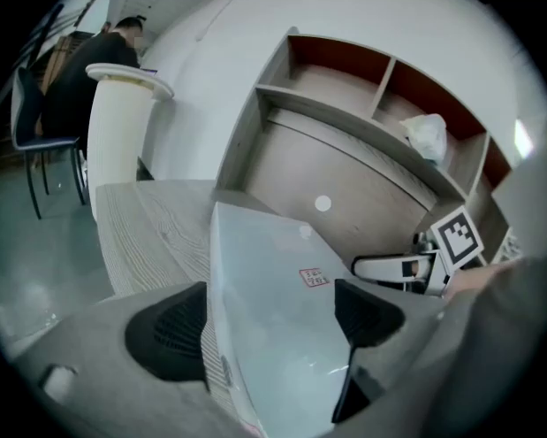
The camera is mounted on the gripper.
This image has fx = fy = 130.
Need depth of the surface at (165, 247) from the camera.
17.9 cm
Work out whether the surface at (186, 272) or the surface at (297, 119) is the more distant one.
the surface at (297, 119)
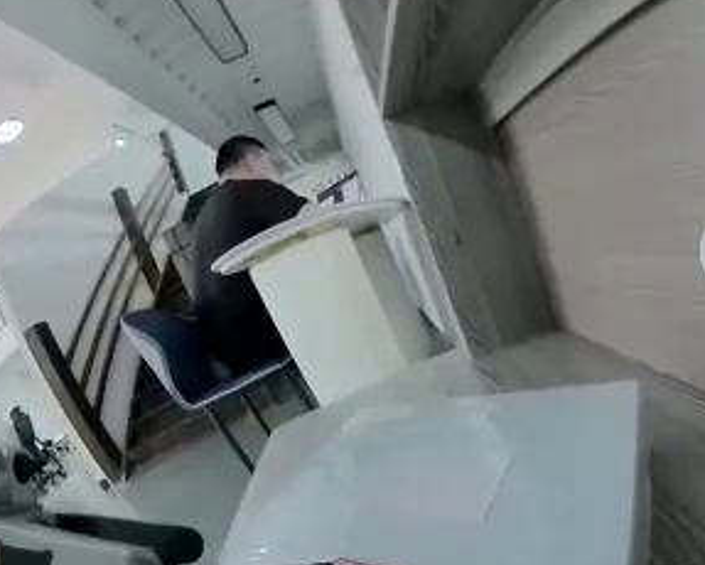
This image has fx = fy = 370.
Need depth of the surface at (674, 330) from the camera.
22.2 cm
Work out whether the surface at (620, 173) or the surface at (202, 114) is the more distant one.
the surface at (202, 114)
